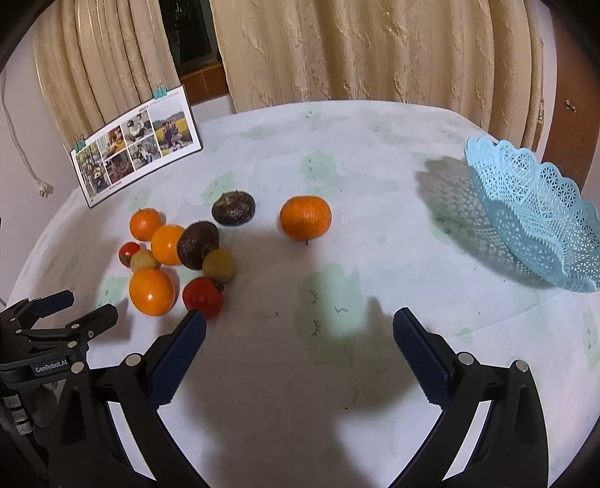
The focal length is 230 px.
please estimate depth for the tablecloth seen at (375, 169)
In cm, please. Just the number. 24.9
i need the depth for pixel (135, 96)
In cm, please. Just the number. 46.5
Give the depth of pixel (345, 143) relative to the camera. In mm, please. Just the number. 306
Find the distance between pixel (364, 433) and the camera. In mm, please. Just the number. 88
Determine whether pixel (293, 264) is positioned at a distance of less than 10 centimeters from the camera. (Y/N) N
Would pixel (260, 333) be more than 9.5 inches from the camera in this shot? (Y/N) N
